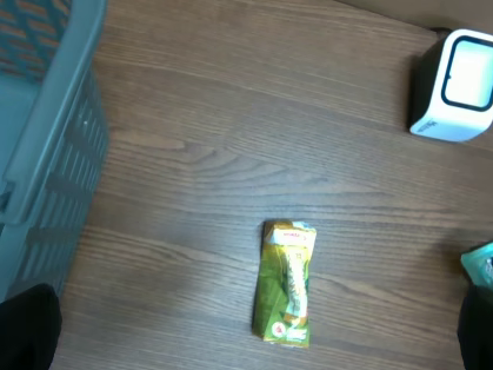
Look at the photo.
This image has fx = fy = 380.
Getting the small white barcode scanner to the wipes packet means moving it which way on screen, right or left?
left
Compared to the small white barcode scanner, is the wipes packet down or up on screen?
down
